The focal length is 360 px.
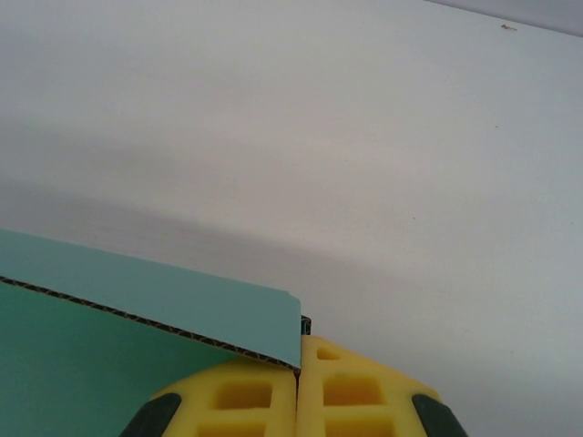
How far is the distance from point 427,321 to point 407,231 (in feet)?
0.197

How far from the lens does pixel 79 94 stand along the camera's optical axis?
0.870ft

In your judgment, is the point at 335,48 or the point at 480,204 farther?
the point at 335,48

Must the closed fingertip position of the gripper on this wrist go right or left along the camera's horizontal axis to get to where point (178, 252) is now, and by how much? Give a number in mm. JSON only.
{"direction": "left", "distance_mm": 69}

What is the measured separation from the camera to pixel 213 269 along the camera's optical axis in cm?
20.6

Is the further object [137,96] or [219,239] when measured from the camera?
[137,96]

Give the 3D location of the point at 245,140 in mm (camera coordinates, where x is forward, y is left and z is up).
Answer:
(261, 35, 57)

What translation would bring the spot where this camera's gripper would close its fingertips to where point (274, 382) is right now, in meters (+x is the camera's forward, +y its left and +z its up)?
(-0.025, 0.005, 0.004)

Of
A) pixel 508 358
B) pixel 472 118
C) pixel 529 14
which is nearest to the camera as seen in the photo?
pixel 508 358

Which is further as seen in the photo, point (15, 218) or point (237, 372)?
point (15, 218)

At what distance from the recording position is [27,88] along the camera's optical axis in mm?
261

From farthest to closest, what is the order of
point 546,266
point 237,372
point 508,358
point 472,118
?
point 472,118 > point 546,266 > point 508,358 > point 237,372

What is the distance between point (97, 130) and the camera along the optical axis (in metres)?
0.249

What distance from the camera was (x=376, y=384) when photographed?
0.225 ft

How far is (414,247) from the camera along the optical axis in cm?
23.3

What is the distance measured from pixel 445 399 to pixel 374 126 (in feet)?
0.650

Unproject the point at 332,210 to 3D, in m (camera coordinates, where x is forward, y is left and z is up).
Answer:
(0.239, -0.026, 0.005)

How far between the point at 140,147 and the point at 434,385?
23.6 centimetres

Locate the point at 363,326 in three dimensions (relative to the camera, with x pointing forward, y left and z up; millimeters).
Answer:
(201, -39, -61)

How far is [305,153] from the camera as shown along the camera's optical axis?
26.2cm

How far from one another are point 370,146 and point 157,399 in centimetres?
24.5

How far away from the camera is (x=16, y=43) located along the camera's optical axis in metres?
0.285

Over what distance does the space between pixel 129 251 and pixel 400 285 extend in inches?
6.38

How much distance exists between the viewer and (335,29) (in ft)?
1.161

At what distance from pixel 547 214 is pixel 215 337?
0.283 metres

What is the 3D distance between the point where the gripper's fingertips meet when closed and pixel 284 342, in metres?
0.022

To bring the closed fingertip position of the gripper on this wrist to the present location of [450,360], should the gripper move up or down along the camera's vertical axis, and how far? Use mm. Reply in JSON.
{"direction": "down", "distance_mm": 44}
